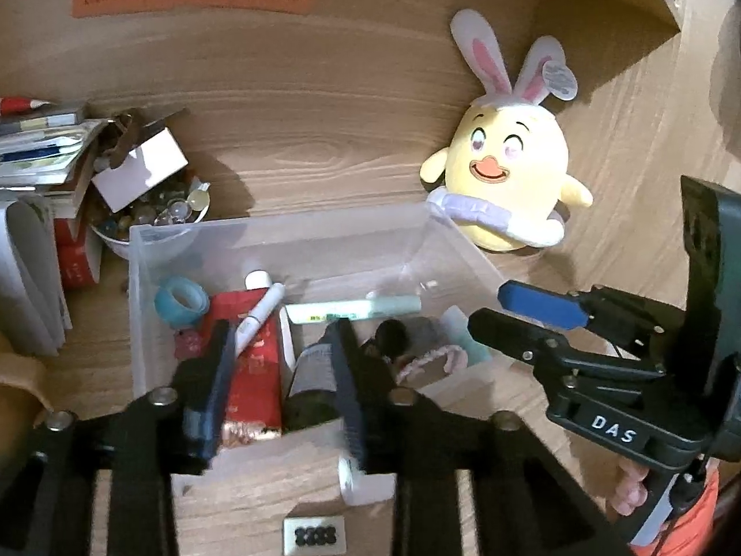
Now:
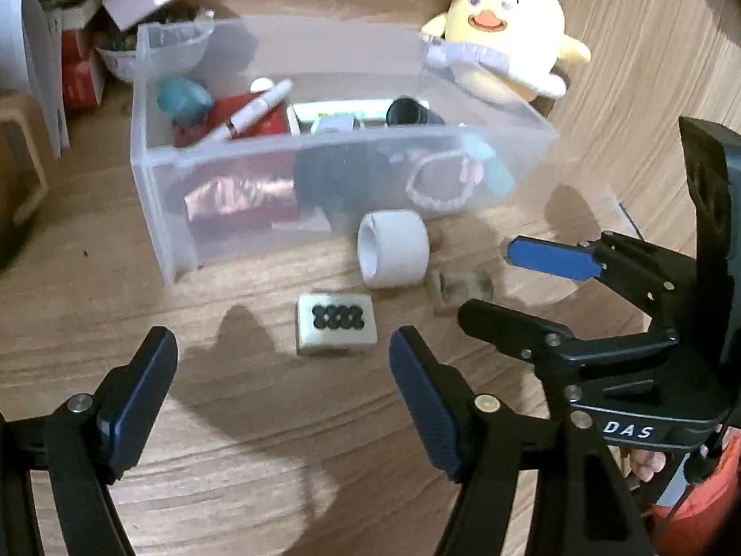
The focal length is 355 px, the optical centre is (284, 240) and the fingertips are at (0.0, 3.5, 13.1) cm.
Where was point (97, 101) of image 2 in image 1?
[96, 281]
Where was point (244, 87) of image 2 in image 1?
[240, 280]
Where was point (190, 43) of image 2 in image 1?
[183, 233]
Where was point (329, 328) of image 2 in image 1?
[308, 544]
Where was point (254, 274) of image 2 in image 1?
[248, 491]
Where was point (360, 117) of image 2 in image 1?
[352, 319]
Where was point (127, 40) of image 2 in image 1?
[120, 222]
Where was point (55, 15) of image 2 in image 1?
[45, 203]
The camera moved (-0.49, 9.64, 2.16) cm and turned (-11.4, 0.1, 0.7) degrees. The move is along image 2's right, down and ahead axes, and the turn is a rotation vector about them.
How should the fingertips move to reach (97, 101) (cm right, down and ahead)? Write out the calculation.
Match in image 1: (96, 281)
Lens distortion: too large to triangulate
Estimated depth ≈ 24.7 cm
Right of the camera ≈ -15.4 cm
Down from the camera ≈ -11.4 cm
From the fingertips = (right, down, depth) − fingertips = (-15.4, -11.4, 24.7) − (0.0, 3.5, 13.1) = (-15.4, -14.9, 11.6) cm
Is that point where the fingertips would close? no
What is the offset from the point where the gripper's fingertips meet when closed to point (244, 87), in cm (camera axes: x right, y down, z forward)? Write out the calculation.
Match in image 1: (240, 280)
Lens distortion: too large to triangulate
Estimated depth ≈ 26.8 cm
Right of the camera ≈ -3.2 cm
Down from the camera ≈ -12.4 cm
From the fingertips = (right, down, depth) − fingertips = (-3.2, -12.4, 26.8) − (0.0, 3.5, 13.1) = (-3.2, -15.9, 13.7) cm
Is that point where the fingertips would close? no
